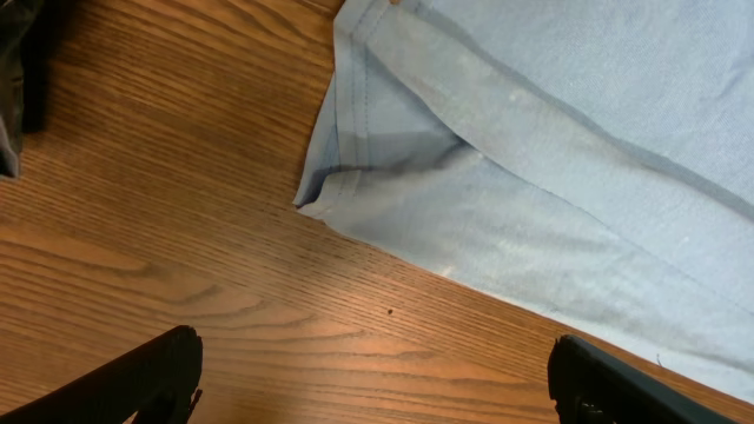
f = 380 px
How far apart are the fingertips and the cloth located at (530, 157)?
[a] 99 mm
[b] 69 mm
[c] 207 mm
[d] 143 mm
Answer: [d]
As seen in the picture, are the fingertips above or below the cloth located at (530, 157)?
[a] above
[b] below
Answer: [b]
